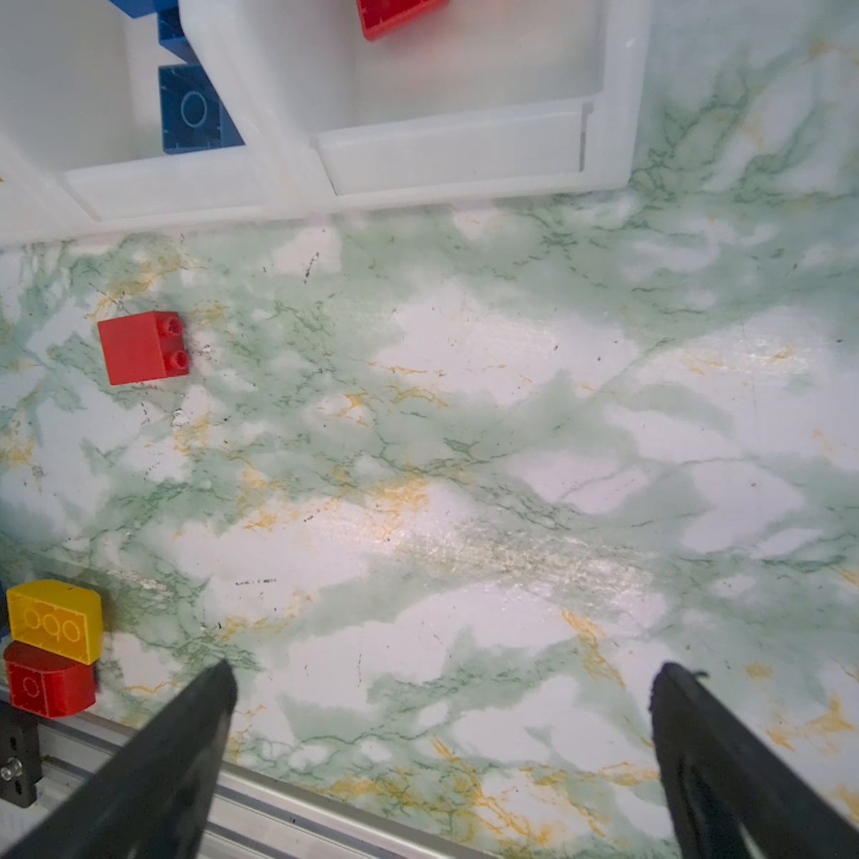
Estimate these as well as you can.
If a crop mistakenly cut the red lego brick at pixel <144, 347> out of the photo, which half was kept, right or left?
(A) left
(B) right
(B)

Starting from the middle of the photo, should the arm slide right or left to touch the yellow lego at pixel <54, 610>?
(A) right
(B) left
(B)

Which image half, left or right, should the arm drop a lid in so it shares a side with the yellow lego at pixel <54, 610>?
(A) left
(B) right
(A)

